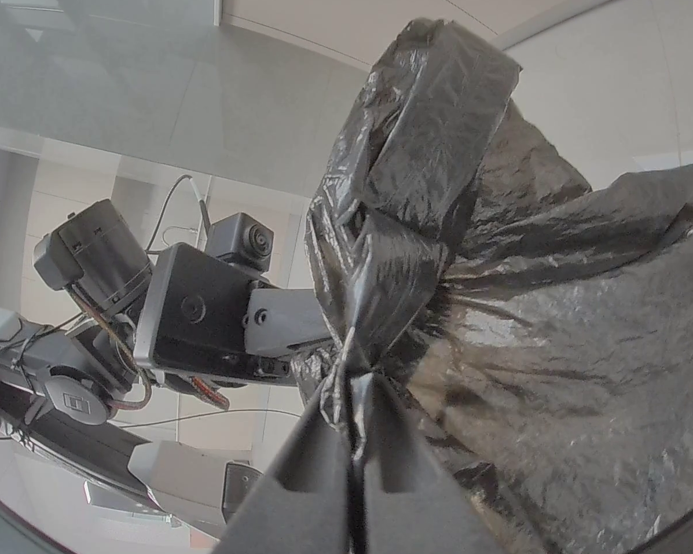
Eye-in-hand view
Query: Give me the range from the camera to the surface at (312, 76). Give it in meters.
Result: approx. 0.781 m
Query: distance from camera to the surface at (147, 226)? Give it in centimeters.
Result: approx. 229.6 cm
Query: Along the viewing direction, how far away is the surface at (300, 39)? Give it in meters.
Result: approx. 0.705 m
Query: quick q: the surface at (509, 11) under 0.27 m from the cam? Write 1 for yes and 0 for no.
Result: 0
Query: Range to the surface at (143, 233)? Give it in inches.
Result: approx. 90.5 in
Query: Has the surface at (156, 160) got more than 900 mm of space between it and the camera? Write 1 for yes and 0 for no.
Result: 0
